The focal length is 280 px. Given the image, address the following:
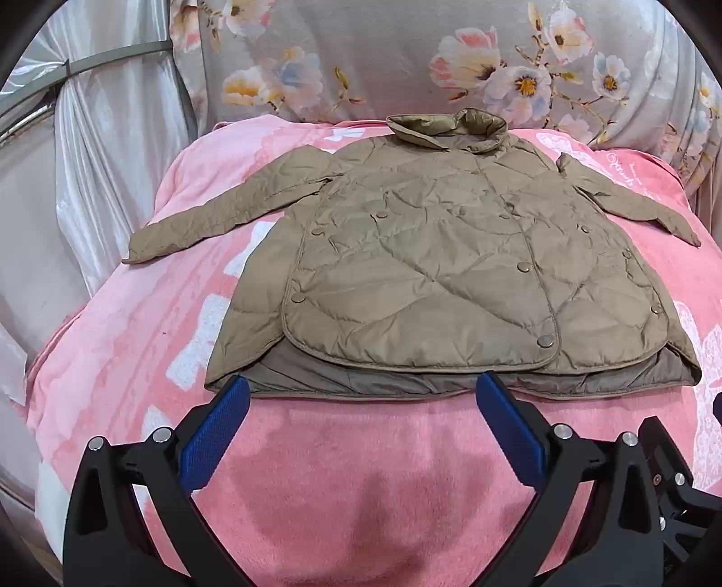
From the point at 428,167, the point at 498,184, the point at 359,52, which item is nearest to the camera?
the point at 498,184

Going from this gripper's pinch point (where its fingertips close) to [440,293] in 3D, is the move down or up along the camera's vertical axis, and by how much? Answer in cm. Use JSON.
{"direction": "up", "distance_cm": 3.3}

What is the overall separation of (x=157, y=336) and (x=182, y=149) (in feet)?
1.954

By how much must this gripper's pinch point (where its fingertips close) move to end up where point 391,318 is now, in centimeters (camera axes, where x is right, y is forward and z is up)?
(2.3, 7.3, 1.5)

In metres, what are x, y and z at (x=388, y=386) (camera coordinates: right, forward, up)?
(0.018, 0.178, -0.064)

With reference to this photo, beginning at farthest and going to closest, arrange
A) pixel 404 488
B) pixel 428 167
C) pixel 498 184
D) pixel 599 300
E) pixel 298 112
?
pixel 298 112 → pixel 428 167 → pixel 498 184 → pixel 599 300 → pixel 404 488

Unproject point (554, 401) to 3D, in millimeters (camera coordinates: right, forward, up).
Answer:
(150, 164, -85)

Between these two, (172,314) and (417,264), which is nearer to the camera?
(417,264)

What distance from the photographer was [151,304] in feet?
1.013

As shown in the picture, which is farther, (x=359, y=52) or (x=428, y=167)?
(x=359, y=52)

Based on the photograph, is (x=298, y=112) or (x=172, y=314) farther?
(x=298, y=112)

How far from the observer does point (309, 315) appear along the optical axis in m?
0.222

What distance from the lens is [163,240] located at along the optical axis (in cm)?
39.7

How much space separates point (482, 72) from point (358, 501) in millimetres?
787

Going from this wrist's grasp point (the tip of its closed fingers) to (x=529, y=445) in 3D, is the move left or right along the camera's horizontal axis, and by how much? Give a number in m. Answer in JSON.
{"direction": "right", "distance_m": 0.050}

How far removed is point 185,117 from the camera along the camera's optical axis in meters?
0.553

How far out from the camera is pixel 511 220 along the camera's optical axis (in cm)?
27.9

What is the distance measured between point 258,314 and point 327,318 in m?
0.076

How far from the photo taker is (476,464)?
0.150m

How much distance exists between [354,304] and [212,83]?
77.1 cm

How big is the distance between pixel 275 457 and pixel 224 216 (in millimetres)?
397

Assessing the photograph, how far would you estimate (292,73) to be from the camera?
21.14 inches

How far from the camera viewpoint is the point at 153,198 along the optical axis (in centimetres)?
51.2

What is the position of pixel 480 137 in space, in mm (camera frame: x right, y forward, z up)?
(260, 496, 337)

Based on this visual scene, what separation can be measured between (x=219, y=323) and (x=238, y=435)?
0.435 feet

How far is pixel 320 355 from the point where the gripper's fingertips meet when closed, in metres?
0.071

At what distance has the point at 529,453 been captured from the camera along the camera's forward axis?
6.1cm
